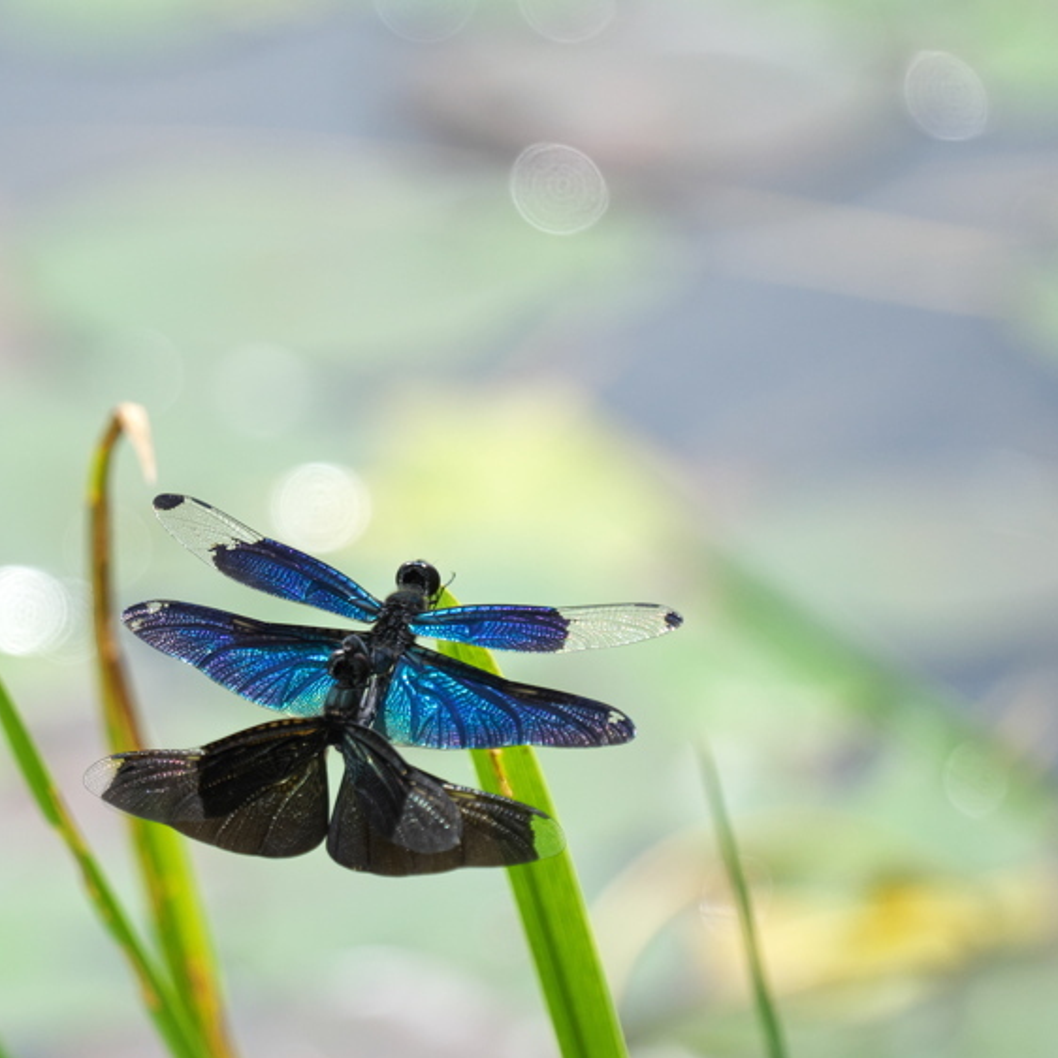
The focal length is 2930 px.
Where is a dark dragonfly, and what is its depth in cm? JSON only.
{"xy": [388, 642], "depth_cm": 35.6}
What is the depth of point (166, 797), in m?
0.324
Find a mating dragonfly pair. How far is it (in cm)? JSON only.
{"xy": [358, 710], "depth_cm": 34.7}
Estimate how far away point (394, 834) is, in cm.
32.0
